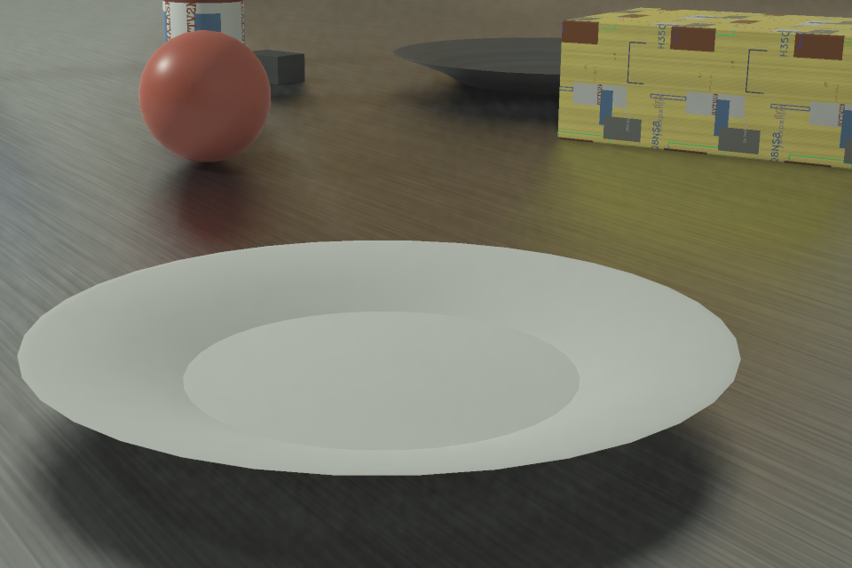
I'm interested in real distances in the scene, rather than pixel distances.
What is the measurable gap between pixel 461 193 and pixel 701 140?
17.2cm

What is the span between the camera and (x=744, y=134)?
0.68 m

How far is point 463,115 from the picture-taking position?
32.20 inches

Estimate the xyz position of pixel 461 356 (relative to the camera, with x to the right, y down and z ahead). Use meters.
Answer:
(0.010, 0.021, 0.365)

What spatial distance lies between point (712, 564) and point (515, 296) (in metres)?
0.16

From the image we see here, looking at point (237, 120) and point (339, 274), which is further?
point (237, 120)

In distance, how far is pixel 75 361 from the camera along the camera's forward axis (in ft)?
1.08

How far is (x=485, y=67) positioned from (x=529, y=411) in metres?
0.74

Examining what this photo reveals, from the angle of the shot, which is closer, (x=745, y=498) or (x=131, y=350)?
(x=745, y=498)

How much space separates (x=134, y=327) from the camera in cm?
36.5

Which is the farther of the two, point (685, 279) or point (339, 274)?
point (685, 279)

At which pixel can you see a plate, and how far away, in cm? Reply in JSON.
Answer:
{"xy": [379, 358], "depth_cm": 36.3}

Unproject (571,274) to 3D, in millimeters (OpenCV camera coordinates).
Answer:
(47, -3, 409)

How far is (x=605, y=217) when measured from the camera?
0.55m

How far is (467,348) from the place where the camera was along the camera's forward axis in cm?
37.2

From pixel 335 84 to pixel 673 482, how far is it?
700mm

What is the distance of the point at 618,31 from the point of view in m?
0.70

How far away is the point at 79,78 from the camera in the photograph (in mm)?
974
